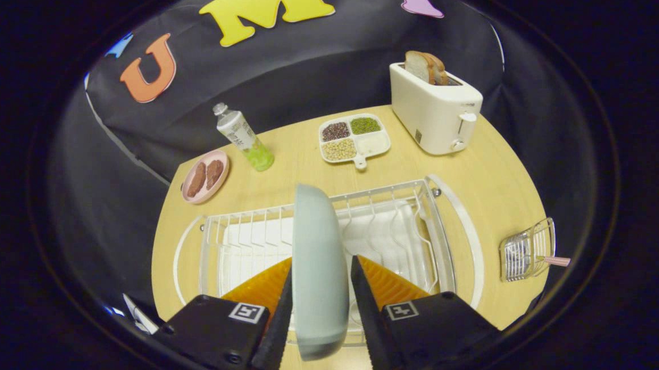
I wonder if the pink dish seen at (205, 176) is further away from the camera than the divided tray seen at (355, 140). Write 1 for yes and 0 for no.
1
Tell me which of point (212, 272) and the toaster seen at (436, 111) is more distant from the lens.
Point (212, 272)
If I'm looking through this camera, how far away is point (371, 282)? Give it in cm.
10.0 centimetres
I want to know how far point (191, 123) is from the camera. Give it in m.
0.483 metres
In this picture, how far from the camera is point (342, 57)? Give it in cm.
39.4 centimetres
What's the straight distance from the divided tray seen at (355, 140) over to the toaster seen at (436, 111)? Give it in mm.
207 millimetres
